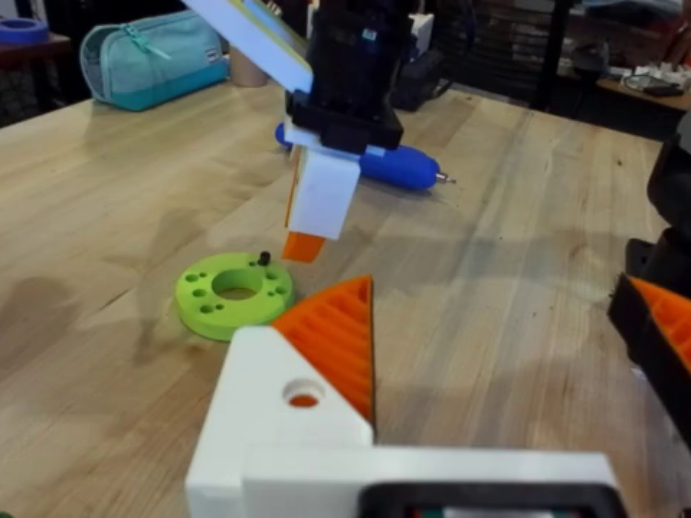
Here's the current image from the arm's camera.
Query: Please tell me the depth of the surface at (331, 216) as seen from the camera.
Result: approximately 33.2 cm
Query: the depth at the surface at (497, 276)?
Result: approximately 49.1 cm
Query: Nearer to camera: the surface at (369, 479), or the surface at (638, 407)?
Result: the surface at (369, 479)
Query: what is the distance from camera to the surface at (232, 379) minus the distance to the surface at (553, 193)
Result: approximately -53.9 cm
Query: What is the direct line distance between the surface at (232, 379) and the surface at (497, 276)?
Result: approximately 41.4 cm
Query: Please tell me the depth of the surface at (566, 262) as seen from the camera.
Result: approximately 52.4 cm
